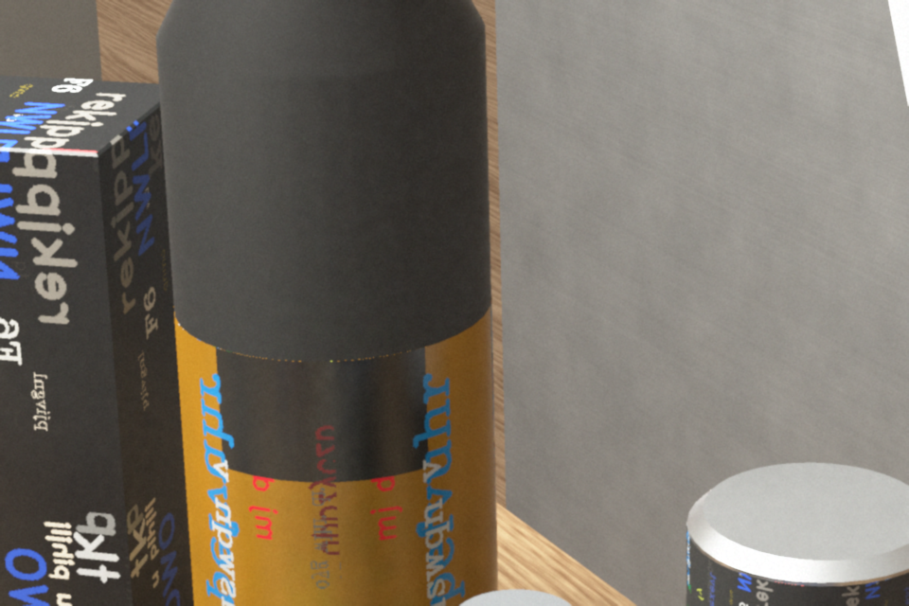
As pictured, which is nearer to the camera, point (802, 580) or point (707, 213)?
point (802, 580)

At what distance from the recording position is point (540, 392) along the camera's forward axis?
1876 millimetres

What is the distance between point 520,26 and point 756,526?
114.1 centimetres

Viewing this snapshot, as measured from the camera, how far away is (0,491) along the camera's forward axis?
0.79 m

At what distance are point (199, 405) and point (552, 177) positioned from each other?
42.63 inches

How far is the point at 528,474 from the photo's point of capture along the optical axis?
191.6 cm

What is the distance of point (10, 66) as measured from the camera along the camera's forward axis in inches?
75.47

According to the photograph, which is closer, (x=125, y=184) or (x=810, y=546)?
(x=810, y=546)

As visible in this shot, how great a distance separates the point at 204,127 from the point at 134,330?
10.3cm

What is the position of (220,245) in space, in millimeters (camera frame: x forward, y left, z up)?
(704, 61, 15)

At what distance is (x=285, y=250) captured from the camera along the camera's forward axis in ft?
2.29

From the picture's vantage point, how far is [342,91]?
0.68 meters

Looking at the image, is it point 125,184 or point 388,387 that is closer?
point 388,387

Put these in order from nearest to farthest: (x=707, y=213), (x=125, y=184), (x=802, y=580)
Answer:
(x=802, y=580)
(x=125, y=184)
(x=707, y=213)

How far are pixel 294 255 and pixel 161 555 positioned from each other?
0.15 meters

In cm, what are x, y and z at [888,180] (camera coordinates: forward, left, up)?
(146.9, -23.7, 6.7)

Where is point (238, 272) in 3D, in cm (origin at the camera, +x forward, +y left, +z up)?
(70.4, 5.7, 0.8)

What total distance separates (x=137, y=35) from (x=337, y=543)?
3.35 m

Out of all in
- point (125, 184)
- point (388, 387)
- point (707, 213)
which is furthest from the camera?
point (707, 213)

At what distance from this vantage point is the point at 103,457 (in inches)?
30.57

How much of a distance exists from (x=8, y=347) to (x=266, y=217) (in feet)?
0.38

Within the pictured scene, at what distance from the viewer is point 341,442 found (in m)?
0.71

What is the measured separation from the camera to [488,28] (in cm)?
399.9
